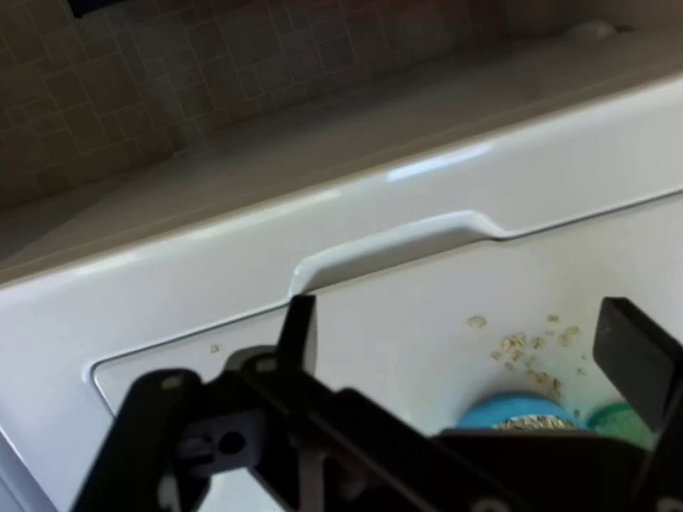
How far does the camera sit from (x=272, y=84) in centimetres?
131.0

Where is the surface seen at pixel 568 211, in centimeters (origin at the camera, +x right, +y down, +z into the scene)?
(16.2, -3.2, 36.6)

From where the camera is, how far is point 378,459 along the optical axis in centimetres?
8.1

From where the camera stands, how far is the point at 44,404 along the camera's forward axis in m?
0.423

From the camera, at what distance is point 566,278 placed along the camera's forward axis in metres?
0.384

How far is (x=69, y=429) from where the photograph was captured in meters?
0.432

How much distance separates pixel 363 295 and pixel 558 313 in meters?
0.150

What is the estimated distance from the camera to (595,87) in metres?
0.353

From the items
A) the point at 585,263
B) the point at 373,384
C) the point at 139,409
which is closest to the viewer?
the point at 139,409

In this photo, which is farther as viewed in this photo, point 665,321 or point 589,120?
point 665,321

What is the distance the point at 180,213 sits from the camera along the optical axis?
1.304 ft

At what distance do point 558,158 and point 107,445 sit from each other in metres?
0.337

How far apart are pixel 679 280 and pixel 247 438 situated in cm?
38.7

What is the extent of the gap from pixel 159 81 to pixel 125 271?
3.507 feet

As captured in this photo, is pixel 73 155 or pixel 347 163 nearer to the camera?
pixel 347 163

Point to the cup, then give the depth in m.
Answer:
(623, 424), 0.418 m

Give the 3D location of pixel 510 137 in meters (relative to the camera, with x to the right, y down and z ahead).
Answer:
(0.113, -0.079, 0.346)

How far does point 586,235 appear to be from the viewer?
37.3 centimetres
